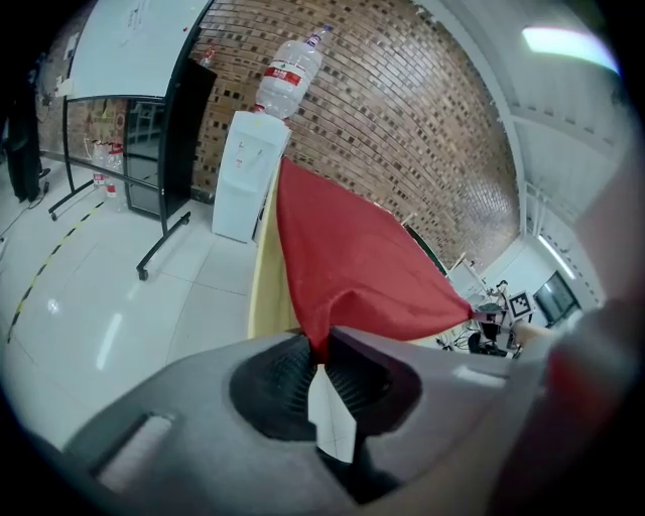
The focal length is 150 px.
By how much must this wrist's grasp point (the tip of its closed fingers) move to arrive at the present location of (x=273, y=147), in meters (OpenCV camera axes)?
(-0.270, -0.624, 0.583)

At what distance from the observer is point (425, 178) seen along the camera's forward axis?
4.142 feet

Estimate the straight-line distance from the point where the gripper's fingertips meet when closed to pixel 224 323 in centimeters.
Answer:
82.7

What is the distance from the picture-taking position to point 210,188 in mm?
1112

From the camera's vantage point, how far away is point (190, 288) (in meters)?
0.687

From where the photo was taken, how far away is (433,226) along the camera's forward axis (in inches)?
66.95

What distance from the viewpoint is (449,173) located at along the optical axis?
1.223 m

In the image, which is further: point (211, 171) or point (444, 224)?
point (444, 224)

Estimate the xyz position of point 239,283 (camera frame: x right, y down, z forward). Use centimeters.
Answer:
(-52.1, 18.0, 87.5)

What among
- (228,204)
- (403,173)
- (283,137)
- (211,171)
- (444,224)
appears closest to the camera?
(283,137)

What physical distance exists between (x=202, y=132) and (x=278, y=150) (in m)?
0.775

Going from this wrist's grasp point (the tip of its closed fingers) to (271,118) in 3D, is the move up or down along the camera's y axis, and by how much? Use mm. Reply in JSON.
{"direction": "up", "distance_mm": 783}

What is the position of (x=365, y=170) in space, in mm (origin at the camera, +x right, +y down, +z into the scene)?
(363, -723, 1190)

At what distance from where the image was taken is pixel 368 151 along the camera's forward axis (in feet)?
3.531

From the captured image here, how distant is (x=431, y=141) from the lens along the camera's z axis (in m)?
1.007

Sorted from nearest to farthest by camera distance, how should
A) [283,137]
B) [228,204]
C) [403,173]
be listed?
[283,137]
[228,204]
[403,173]

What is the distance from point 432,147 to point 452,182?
1.711 feet

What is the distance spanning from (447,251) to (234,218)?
9.525ft

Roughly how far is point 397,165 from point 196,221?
5.797ft

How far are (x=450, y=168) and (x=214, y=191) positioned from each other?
7.624 feet

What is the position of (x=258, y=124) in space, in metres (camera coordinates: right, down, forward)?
(-0.328, -0.664, 0.601)

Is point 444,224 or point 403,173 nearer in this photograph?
point 403,173

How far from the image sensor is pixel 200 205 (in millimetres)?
1136

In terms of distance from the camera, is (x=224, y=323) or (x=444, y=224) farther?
(x=444, y=224)

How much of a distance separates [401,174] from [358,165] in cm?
44.0

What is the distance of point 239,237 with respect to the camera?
106.5 cm

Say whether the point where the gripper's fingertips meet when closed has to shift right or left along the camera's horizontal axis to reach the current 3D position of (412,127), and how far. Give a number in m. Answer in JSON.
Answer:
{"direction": "right", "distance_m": 0.732}
